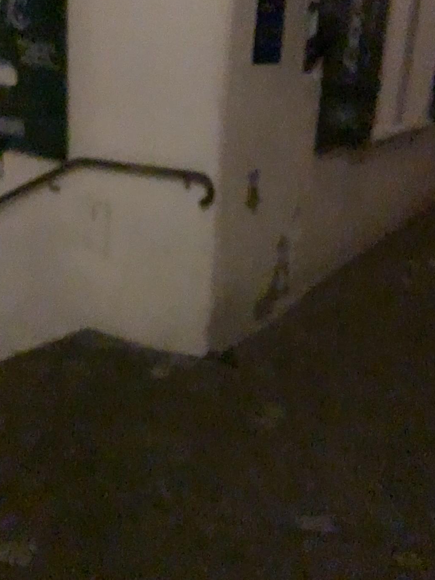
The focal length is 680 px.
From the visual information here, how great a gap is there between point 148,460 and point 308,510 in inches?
23.3

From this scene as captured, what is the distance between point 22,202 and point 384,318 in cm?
209

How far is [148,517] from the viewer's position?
84.7 inches

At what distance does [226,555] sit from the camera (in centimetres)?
201

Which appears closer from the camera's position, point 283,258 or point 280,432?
point 280,432

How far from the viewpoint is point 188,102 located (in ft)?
9.29

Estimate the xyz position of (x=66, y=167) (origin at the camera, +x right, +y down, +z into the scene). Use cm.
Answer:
(-75, -60, 335)

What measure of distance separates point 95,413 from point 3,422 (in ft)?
1.14

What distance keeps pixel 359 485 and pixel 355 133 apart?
2.24 m

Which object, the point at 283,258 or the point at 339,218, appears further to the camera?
the point at 339,218

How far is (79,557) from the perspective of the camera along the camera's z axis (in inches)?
78.1

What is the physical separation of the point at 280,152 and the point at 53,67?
3.76 ft

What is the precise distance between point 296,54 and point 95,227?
1275mm

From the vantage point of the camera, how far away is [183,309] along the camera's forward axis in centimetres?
313

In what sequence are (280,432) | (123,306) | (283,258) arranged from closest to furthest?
(280,432)
(123,306)
(283,258)

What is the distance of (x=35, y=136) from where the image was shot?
3.34 meters

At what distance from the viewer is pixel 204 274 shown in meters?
3.03

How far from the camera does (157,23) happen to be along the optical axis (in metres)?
2.81

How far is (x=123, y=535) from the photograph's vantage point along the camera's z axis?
2.07m

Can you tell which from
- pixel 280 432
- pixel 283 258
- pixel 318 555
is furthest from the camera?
pixel 283 258

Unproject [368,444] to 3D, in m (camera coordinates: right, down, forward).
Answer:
(0.57, 0.59, 2.61)

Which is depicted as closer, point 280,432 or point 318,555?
point 318,555

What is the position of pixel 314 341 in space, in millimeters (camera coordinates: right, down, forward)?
(498, 259, 3480)
